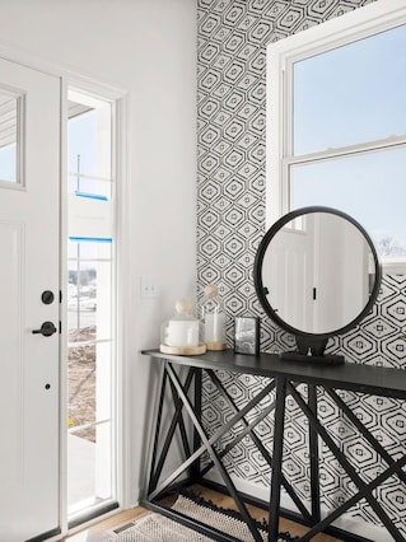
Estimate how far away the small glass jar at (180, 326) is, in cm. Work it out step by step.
Endpoints: (180, 299), (180, 348)
Real size ≈ 23.3 cm
Size in the image = 348 - 299 = 49 px
Focal length ≈ 490 px
Depth = focal length × real size / size in the image = 490 × 23.3 / 49 = 233.0 cm
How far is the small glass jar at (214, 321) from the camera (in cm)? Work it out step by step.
Endpoints: (213, 285), (213, 351)
Real size ≈ 33.2 cm
Size in the image = 351 - 285 = 66 px
Depth = focal length × real size / size in the image = 490 × 33.2 / 66 = 246.5 cm
